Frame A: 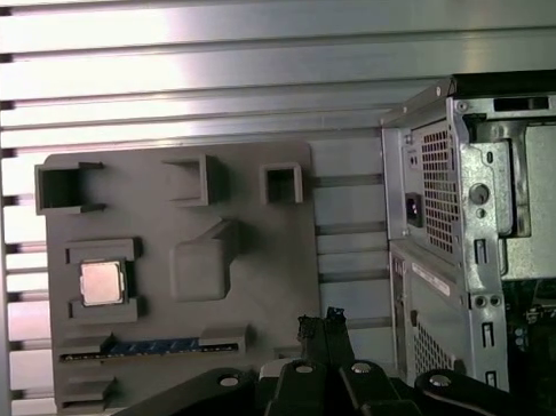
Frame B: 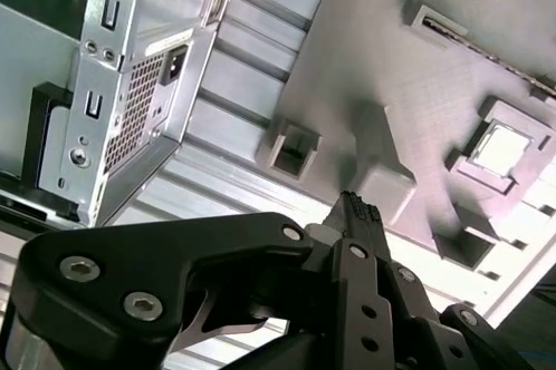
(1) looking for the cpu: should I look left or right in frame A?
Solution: Left
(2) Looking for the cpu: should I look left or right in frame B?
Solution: Right
